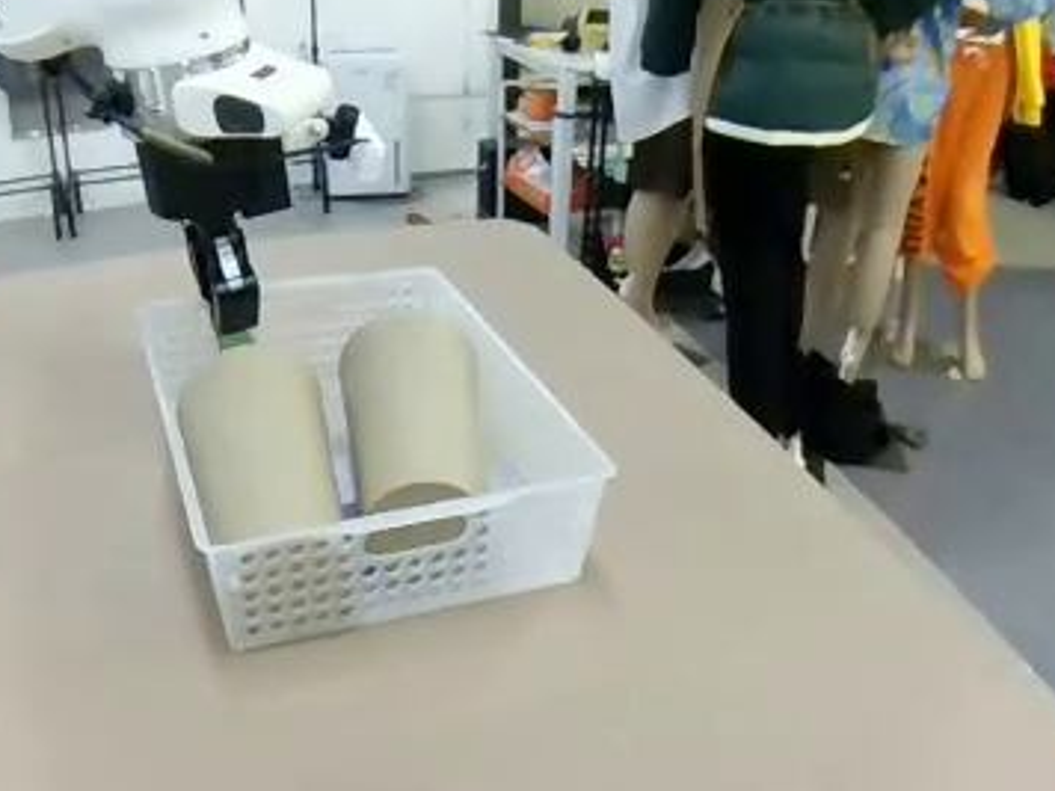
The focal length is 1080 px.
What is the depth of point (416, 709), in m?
0.500
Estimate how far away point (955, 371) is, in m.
2.726
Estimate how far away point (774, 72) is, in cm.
167.6
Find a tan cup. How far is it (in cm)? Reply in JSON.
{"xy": [253, 425], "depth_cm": 55.7}
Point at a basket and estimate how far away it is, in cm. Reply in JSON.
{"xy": [517, 537], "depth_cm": 53.5}
